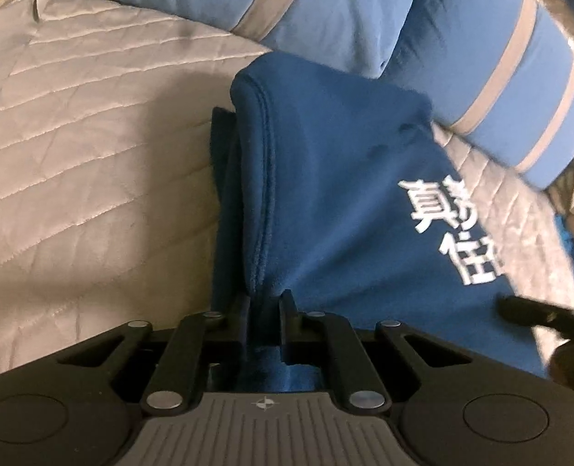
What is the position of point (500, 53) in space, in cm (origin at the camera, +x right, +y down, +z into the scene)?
(35.2, -28.5, 41.5)

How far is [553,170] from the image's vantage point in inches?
24.16

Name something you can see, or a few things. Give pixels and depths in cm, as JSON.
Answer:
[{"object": "pale grey quilted bedspread", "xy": [60, 189], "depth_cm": 18.4}]

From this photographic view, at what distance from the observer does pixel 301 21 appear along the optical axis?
1.171 feet

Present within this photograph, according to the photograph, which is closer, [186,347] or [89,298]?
[186,347]

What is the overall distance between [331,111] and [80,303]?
0.20m

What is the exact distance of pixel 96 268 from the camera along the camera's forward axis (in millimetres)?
173

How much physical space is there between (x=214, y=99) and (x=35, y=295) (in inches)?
9.19

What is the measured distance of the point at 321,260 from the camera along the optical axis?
165 millimetres

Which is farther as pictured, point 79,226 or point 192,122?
point 192,122

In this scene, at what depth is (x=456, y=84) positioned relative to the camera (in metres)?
0.46

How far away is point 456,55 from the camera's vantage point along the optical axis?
0.42 metres

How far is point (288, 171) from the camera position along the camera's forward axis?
6.58 inches

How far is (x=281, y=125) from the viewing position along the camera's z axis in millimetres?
176

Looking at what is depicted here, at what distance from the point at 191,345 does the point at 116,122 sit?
219 millimetres

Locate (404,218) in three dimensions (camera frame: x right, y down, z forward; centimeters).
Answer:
(7.4, -0.8, 20.6)

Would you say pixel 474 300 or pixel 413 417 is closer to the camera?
pixel 413 417

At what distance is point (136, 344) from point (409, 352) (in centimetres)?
7.0
